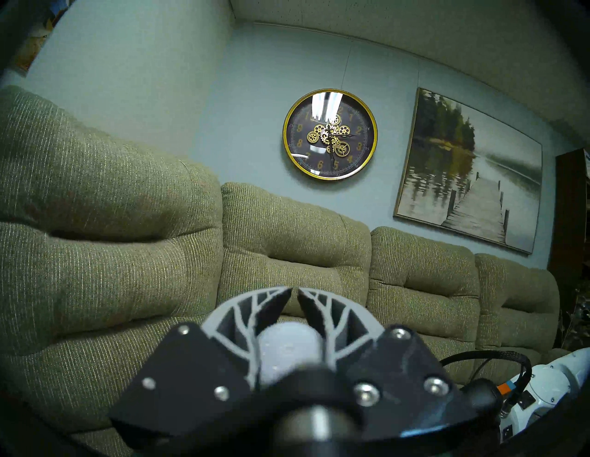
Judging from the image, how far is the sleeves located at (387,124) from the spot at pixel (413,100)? Sleeves not found
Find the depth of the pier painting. 4.5ft
